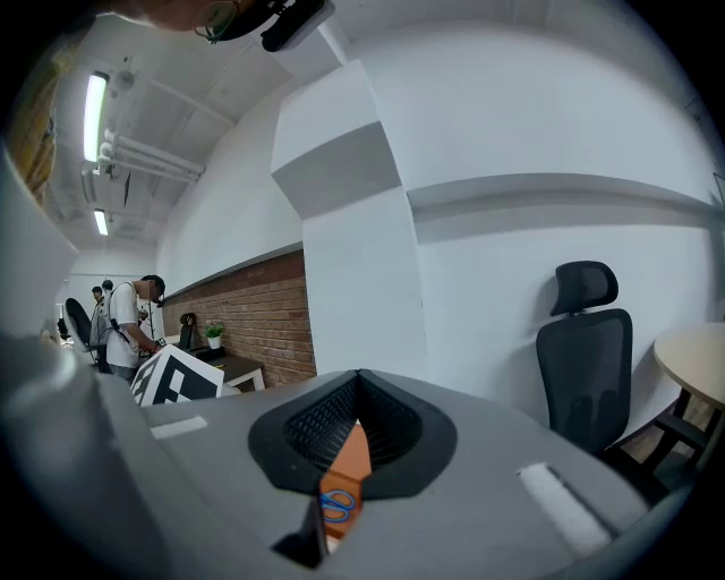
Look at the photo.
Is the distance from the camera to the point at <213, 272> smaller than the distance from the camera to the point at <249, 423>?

no

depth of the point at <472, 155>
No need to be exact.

416 millimeters

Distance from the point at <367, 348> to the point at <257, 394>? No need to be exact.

496 millimeters

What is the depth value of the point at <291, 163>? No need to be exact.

460 millimeters

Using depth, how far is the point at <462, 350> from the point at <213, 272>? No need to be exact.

1620 millimeters

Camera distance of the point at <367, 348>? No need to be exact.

532 millimeters

